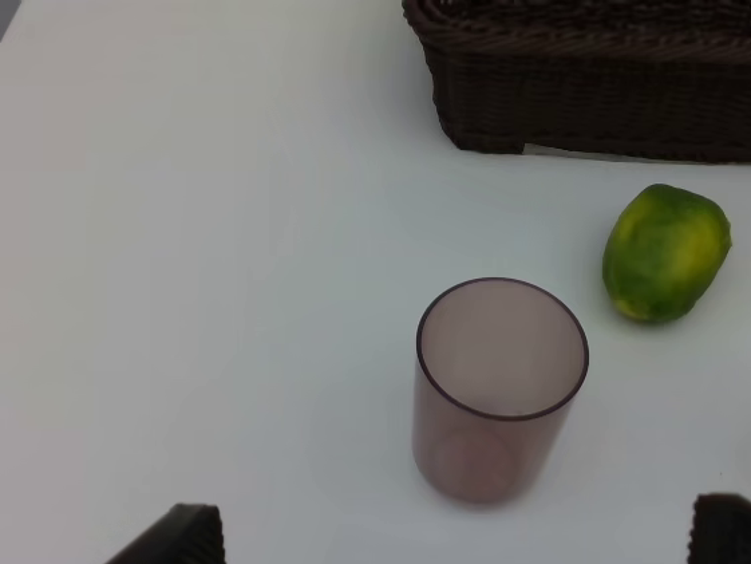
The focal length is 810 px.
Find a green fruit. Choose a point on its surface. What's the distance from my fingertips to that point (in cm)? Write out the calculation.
Where the fingertips would meet: pixel (457, 525), depth ≈ 12.4 cm
Green fruit: pixel (665, 253), depth ≈ 42.8 cm
Ahead = object depth - fingertip depth = 42.8 - 12.4 = 30.4 cm
Right of the fingertips ≈ 11.7 cm
Down from the fingertips ≈ -6.9 cm
Straight-line distance = √(ahead² + right² + down²) = √(30.4² + 11.7² + (-6.9)²) = 33.3 cm
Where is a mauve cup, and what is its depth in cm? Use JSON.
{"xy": [495, 389], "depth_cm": 38.7}
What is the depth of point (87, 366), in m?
0.42
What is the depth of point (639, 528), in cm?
39.4
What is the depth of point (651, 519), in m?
0.40
